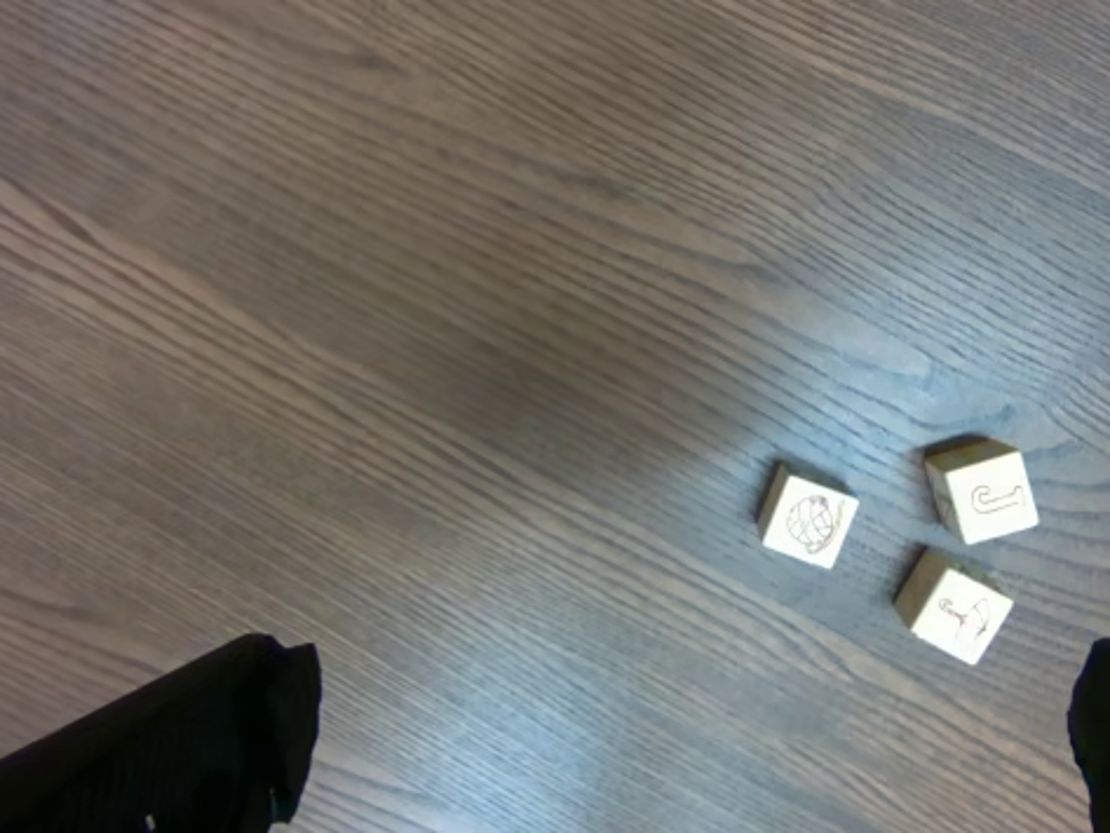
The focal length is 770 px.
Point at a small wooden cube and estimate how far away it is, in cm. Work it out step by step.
Location: (951, 608)
Opposite edges: (928, 641), (971, 576)
Size in pixels = √((971 − 928)² + (641 − 576)²) = 78 px
Actual size ≈ 3.0 cm
Distance from the camera = focal length × actual size ÷ size in pixels = 770 × 3.0 ÷ 78 = 29.6 cm
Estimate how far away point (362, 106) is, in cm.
31.4
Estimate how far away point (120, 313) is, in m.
0.331
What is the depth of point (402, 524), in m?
0.335
